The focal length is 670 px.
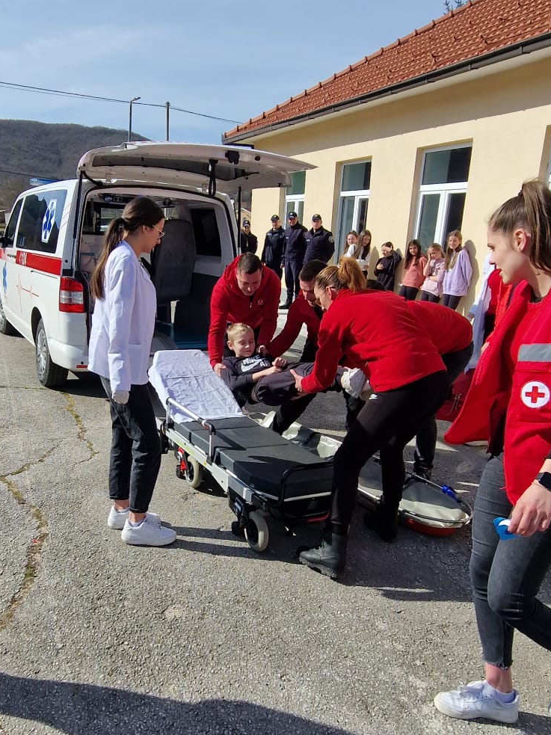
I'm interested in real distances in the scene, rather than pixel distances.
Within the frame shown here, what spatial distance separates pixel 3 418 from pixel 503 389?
4573mm

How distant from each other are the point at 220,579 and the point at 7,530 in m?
1.32

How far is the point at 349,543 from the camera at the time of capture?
13.0ft

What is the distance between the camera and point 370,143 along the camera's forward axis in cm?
1305

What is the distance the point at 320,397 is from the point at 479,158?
5036 millimetres

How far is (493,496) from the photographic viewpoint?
2.56 metres

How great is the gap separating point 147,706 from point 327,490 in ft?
5.29

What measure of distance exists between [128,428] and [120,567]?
760 mm

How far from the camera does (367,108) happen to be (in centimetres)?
1292

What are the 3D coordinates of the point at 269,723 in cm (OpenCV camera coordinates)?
(-3, 135, 248)

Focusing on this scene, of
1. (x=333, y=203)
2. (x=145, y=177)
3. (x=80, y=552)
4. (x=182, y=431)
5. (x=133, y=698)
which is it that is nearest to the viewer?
(x=133, y=698)

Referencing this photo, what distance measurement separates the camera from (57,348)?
6147mm

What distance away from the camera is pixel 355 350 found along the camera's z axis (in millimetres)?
3815

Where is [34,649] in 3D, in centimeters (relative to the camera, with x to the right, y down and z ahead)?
(-105, 122, 273)

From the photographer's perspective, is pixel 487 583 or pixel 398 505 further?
pixel 398 505

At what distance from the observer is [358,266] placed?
4127 millimetres

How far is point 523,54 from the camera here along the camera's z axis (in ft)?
29.1

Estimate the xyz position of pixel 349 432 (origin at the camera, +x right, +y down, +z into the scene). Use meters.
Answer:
(0.39, 0.36, 3.72)

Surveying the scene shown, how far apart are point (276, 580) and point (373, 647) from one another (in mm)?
676

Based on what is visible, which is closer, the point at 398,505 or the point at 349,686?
the point at 349,686

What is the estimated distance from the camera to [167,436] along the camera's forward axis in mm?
4836

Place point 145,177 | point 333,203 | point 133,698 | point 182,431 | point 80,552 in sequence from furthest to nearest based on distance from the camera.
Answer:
point 333,203, point 145,177, point 182,431, point 80,552, point 133,698

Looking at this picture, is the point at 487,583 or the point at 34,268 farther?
the point at 34,268
